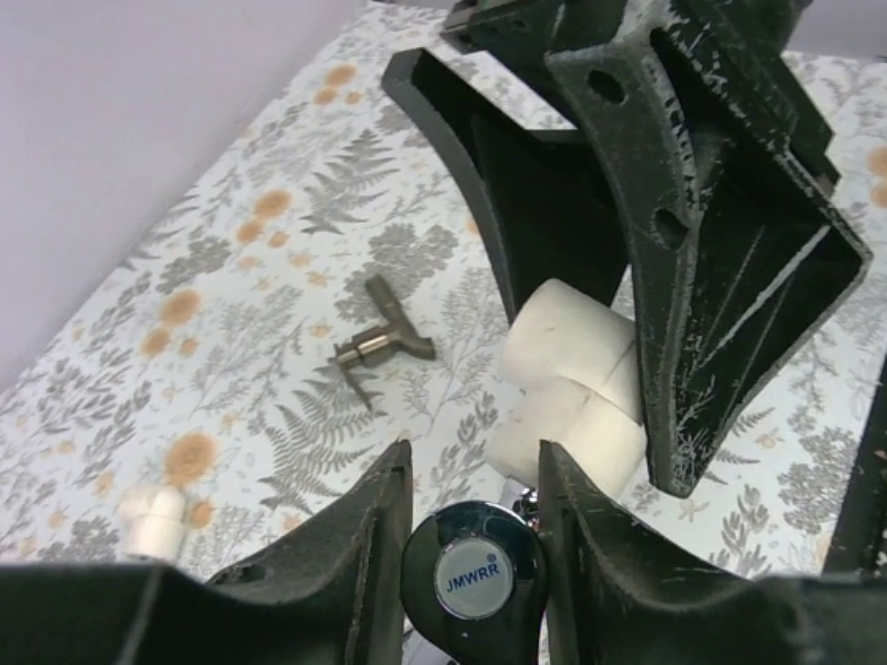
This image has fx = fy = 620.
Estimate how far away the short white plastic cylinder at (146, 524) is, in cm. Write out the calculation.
Physical span ≈ 4.6 cm
Edges: (123, 524), (188, 524)
Span in pixels = 188 - 123 = 65 px
Distance = focal length * physical span / span in pixels = 620 * 4.6 / 65 = 43.9 cm
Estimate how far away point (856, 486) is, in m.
0.41
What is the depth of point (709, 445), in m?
0.17
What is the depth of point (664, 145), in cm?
11.3
